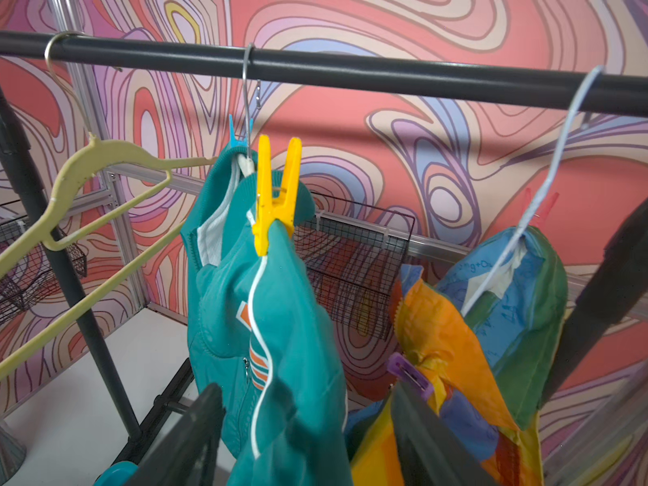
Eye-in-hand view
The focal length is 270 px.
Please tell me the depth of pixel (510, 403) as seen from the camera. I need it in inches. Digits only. 9.1
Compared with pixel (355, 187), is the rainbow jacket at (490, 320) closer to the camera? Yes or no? yes
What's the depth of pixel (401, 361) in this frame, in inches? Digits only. 6.7
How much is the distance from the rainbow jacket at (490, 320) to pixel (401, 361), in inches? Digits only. 5.9
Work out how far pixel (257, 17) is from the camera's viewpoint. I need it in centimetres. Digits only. 47.1
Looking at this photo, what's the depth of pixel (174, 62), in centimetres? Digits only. 20.6
